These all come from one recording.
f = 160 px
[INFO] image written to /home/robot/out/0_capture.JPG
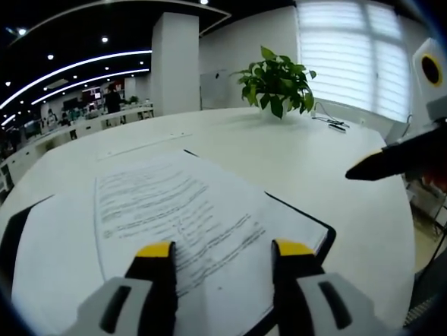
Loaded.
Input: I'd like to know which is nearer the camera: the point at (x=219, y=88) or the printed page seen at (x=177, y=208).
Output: The printed page seen at (x=177, y=208).
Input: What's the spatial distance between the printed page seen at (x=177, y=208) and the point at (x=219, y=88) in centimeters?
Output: 331.8 centimetres.
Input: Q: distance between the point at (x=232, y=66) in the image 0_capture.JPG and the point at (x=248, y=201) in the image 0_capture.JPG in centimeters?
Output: 333.3 centimetres.
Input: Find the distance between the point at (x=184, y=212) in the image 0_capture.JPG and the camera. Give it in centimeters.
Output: 15.3 centimetres.
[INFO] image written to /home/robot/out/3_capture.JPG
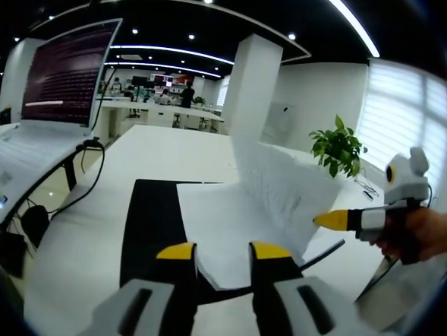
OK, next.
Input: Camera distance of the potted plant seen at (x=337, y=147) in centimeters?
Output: 76.3 centimetres.
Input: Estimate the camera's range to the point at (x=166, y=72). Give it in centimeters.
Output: 558.2 centimetres.
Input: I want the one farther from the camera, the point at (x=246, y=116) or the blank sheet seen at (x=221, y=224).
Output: The point at (x=246, y=116).
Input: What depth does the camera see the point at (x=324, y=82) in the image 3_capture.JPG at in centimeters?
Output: 237.0 centimetres.
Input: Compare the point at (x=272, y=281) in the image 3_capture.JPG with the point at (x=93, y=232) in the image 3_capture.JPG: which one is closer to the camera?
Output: The point at (x=272, y=281) in the image 3_capture.JPG.
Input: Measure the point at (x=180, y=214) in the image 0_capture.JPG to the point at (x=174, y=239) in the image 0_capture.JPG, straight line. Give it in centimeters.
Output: 3.2 centimetres.
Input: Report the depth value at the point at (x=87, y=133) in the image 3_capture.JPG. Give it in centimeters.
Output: 21.1 centimetres.
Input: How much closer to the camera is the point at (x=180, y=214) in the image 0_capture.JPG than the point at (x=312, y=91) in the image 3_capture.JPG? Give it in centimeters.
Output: 251.4 centimetres.
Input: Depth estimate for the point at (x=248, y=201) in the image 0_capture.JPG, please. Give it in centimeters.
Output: 17.0 centimetres.
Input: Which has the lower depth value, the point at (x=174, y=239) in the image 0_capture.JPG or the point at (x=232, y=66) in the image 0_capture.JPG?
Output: The point at (x=174, y=239) in the image 0_capture.JPG.
